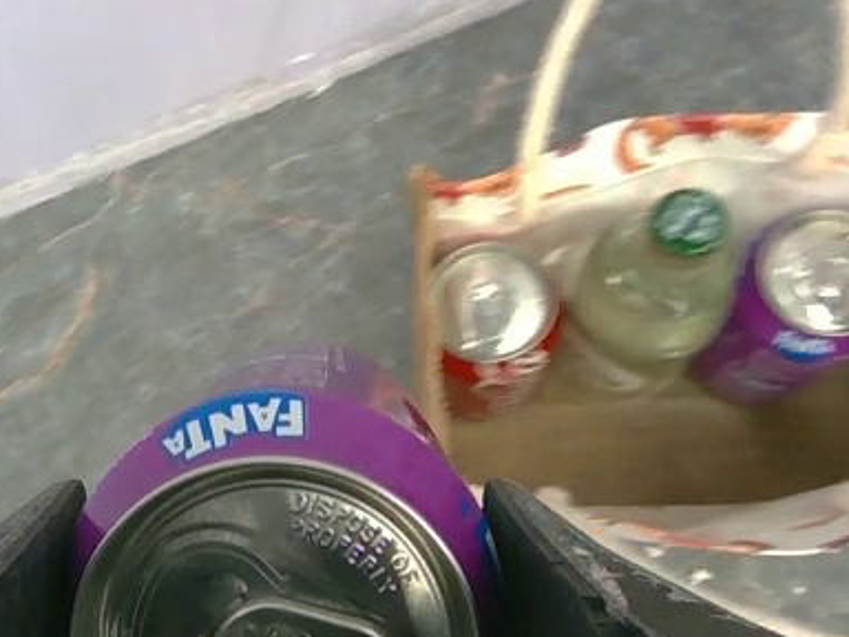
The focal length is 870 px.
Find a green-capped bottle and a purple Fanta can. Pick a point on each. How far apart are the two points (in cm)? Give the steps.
Green-capped bottle: pixel (651, 297), depth ≈ 34.3 cm
Purple Fanta can: pixel (823, 286), depth ≈ 34.6 cm
Difference in the image plane ≈ 7.2 cm
Depth difference = 34.6 − 34.3 = 0.3 cm
Total distance = √(difference in the image plane² + depth difference²) = √(7.2² + 0.3²) = 7.2 cm
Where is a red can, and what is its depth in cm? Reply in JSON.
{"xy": [498, 304], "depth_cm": 36.8}
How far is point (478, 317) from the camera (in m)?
0.368
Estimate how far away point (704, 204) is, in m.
0.309
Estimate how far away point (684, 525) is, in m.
0.384
